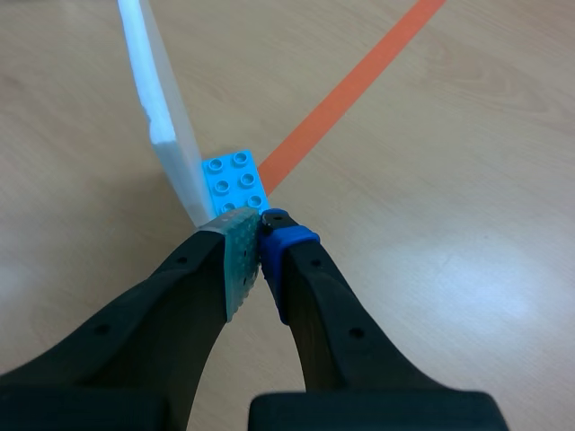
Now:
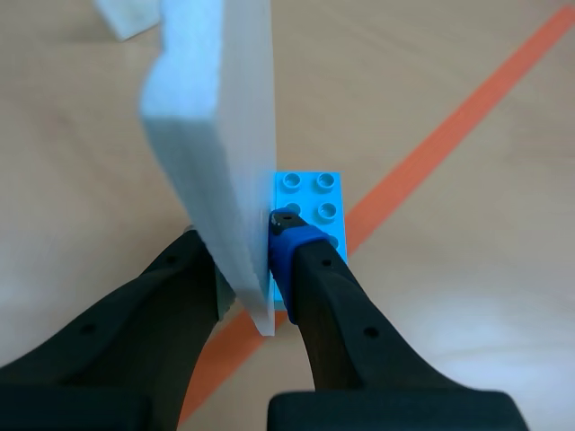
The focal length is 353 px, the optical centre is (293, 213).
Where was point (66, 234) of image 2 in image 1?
[36, 181]
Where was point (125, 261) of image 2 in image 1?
[93, 198]
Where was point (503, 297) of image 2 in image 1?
[418, 197]
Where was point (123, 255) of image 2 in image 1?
[91, 193]
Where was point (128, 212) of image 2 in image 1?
[91, 156]
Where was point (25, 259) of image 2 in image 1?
[3, 206]
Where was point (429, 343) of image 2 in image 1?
[356, 238]
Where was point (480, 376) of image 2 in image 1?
[396, 259]
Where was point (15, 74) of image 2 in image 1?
out of view
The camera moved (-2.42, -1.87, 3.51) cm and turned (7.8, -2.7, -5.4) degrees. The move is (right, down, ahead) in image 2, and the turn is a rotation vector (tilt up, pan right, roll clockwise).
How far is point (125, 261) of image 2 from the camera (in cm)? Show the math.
Match in image 1: (93, 198)
Lens distortion: small
With the camera's turn undone = (93, 198) rotated by (-7.8, 2.7, 5.4) degrees = (114, 228)
Disparity in y = 228 - 261 = -33 px
Pixels from centre = 228 - 213 = 15 px
Depth = (focal length * move down - pixels from centre * move ahead) / disparity = (353 * (-1.87) - 15 * 3.51) / (-33) = (-660.11 - 52.65) / (-33) = -712.76 / (-33) = 21.6 cm
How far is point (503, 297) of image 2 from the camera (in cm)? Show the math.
Match in image 1: (418, 197)
Lens distortion: small
With the camera's turn undone = (418, 197) rotated by (-7.8, 2.7, 5.4) degrees = (436, 258)
Disparity in x = 436 - 503 = -67 px
Pixels from centre = 436 - 293 = 143 px
Depth = (focal length * move right - pixels from centre * move ahead) / disparity = (353 * (-2.42) - 143 * 3.51) / (-67) = (-854.26 - 501.93) / (-67) = -1356.19 / (-67) = 20.2 cm
